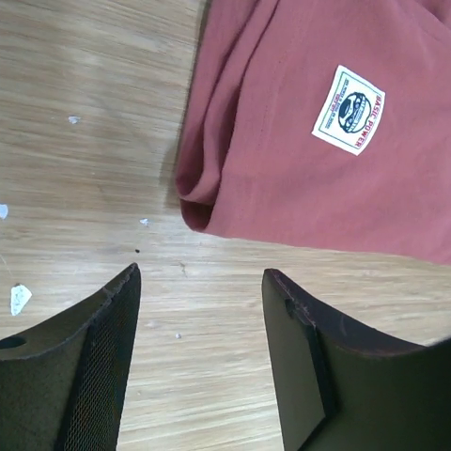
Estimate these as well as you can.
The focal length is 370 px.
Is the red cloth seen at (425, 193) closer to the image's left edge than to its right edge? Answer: no
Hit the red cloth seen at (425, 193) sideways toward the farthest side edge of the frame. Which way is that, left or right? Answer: left
